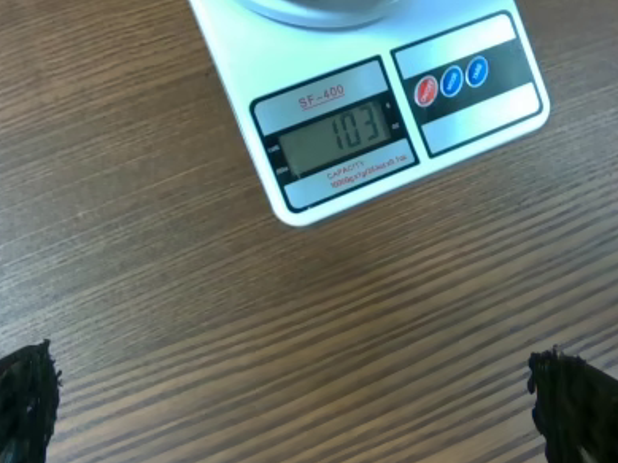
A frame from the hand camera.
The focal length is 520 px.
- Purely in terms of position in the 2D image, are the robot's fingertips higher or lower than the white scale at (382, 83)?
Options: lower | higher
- lower
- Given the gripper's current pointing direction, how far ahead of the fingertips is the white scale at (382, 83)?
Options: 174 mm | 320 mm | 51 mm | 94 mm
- 174 mm
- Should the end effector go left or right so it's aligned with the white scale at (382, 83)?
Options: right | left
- right
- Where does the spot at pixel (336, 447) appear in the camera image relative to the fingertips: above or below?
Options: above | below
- below
